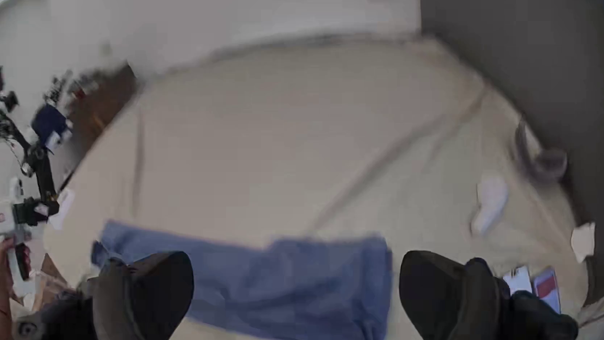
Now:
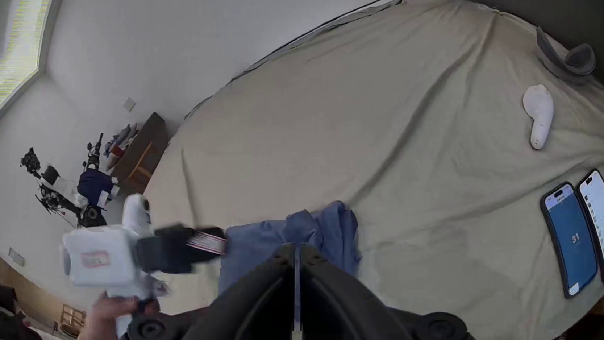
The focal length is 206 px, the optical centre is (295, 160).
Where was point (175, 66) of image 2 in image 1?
[162, 24]
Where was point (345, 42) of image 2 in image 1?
[334, 62]
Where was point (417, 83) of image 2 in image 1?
[387, 134]
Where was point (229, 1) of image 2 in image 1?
out of view
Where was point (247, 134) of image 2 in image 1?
[210, 123]
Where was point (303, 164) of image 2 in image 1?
[255, 177]
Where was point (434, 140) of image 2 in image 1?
[382, 196]
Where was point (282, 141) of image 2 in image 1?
[241, 145]
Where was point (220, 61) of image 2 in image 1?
[208, 34]
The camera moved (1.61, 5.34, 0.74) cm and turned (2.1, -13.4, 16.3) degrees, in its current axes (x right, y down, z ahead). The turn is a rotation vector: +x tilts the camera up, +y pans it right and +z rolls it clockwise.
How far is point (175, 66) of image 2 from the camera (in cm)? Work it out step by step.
Match in image 1: (162, 24)
Lens distortion: too large to triangulate
Depth by eye ≈ 131.5 cm
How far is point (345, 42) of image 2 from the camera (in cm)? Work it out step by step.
Match in image 1: (334, 62)
Lens distortion: too large to triangulate
Depth by eye ≈ 72.1 cm
